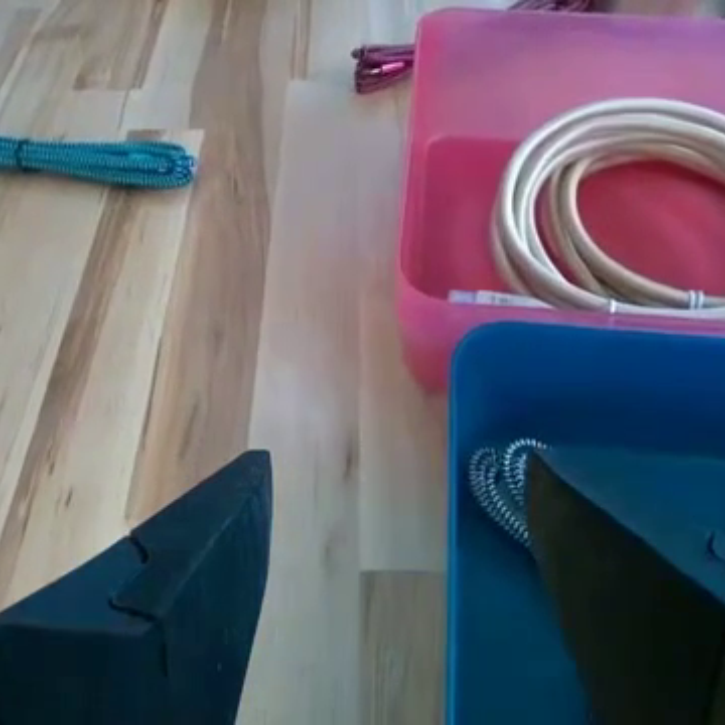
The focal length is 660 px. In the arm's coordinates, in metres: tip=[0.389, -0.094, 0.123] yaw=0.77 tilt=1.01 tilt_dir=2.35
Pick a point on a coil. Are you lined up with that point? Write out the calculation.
Coil: at (671, 222)
Where the gripper would land if lowered straight down: (389, 665)
Error right in the picture ≈ 0.148 m
Error up in the picture ≈ 0.202 m
Picture right, in the arm's axes = (cos(yaw), sin(yaw)) = (cos(0.77), sin(0.77)) = (0.718, 0.696)
Picture up, in the arm's axes = (-sin(yaw), cos(yaw)) = (-0.696, 0.718)
Move = error right × picture right + error up × picture up = 0.148 × (0.718, 0.696) + 0.202 × (-0.696, 0.718) = (-0.034, 0.248) m
Goal = tip + move = (0.389, -0.094) + (-0.034, 0.248) = (0.355, 0.154) m
Distance to move = √((-0.034)² + 0.248²) = 0.250 m
Lined up (within 0.02 m)? 0.250 ≥ 0.02, so no
